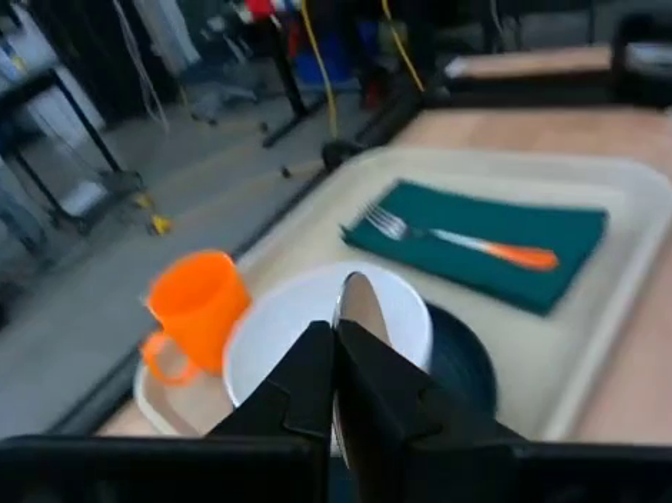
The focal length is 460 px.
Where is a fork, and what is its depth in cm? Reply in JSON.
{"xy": [532, 257], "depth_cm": 40.2}
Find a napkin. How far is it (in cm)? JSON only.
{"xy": [564, 229], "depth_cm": 41.2}
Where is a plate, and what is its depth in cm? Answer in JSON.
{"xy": [298, 305], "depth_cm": 39.0}
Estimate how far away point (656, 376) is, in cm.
30.3
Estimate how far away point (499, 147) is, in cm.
57.3
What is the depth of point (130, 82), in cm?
464.7
